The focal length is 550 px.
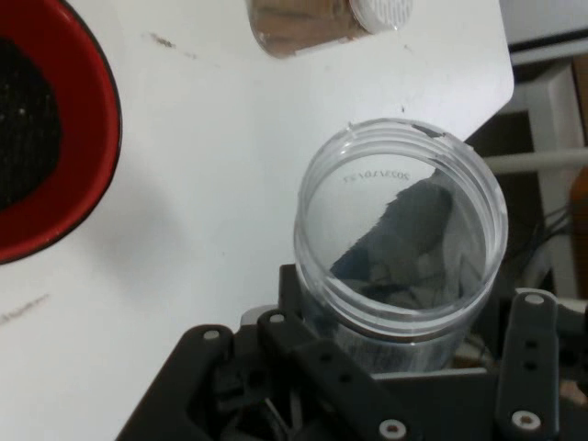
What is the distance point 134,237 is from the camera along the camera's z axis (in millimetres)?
395

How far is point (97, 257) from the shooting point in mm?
375

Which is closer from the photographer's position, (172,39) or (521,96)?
(172,39)

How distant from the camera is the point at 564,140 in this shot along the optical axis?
1239mm

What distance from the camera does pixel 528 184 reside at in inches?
54.84

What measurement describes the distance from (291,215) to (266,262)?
0.052 m

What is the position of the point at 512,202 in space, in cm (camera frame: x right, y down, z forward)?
(54.5, -4.5, 140.5)

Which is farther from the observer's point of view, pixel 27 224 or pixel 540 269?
pixel 540 269

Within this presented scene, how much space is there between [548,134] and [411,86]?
2.320 ft

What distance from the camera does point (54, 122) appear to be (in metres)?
0.328

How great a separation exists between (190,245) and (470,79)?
0.496m

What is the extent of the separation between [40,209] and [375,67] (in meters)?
0.400

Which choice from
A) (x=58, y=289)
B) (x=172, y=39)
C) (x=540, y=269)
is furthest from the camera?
(x=540, y=269)

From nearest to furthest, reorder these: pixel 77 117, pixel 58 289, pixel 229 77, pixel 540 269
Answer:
pixel 77 117 < pixel 58 289 < pixel 229 77 < pixel 540 269

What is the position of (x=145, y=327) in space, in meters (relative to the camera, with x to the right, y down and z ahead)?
(-0.108, 0.077, 0.402)

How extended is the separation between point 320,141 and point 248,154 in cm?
9.4

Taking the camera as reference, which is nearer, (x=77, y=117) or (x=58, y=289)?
(x=77, y=117)

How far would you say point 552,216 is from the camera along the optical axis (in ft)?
4.265

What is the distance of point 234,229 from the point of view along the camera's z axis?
1.507 ft

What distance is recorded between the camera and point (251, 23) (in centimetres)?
47.0

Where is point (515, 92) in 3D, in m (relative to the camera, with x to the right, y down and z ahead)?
(0.478, -0.278, 1.215)

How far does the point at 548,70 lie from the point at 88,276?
1.167 metres

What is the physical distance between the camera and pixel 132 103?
39.2 centimetres
